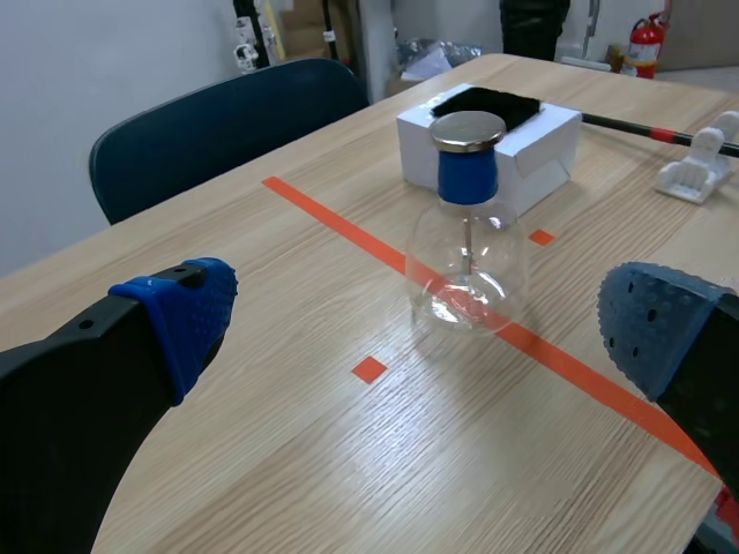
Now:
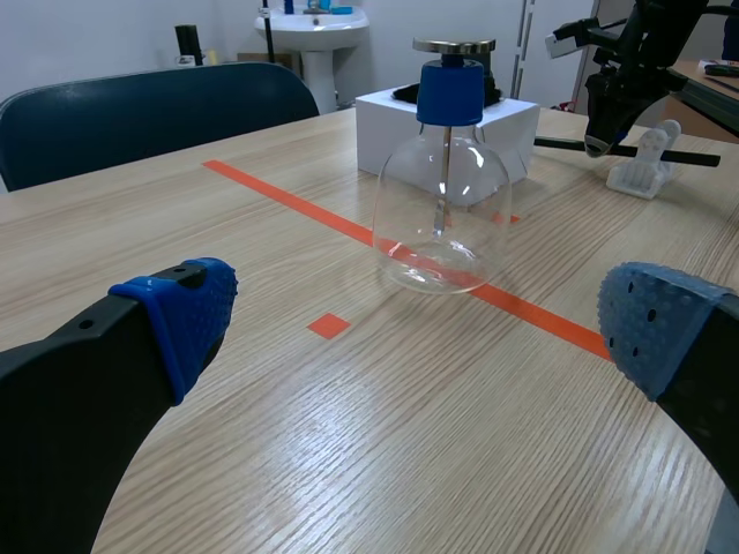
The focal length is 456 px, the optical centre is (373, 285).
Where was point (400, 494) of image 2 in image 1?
[416, 531]
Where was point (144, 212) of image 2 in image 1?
[217, 245]
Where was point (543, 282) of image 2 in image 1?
[566, 317]
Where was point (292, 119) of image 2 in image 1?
[343, 114]
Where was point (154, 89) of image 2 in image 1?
[215, 107]
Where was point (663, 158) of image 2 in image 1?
[722, 152]
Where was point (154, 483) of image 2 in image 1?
[240, 512]
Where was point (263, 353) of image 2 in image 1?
[316, 397]
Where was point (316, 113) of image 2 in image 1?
[367, 104]
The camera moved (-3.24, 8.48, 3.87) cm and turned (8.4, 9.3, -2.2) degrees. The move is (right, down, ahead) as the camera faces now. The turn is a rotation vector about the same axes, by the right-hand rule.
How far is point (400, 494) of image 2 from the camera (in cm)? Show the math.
Same point in image 1: (416, 531)
Lens distortion: small
Without the rotation = (416, 531) rotated by (-8.4, -9.3, 2.2) degrees = (330, 626)
Disparity in y = 626 - 494 = 132 px
Pixels from centre = 626 - 285 = 341 px
Depth = (focal length * move down - pixels from centre * move ahead) / disparity = (456 * 8.48 - 341 * 3.87) / 132 = (3866.88 - 1319.67) / 132 = 2547.21 / 132 = 19.3 cm
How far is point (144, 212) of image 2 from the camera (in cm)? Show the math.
Same point in image 1: (217, 245)
Lens distortion: small
Without the rotation = (217, 245) rotated by (-8.4, -9.3, 2.2) degrees = (130, 304)
Disparity in y = 304 - 212 = 92 px
Pixels from centre = 304 - 285 = 19 px
Depth = (focal length * move down - pixels from centre * move ahead) / disparity = (456 * 8.48 - 19 * 3.87) / 92 = (3866.88 - 73.53) / 92 = 3793.35 / 92 = 41.2 cm
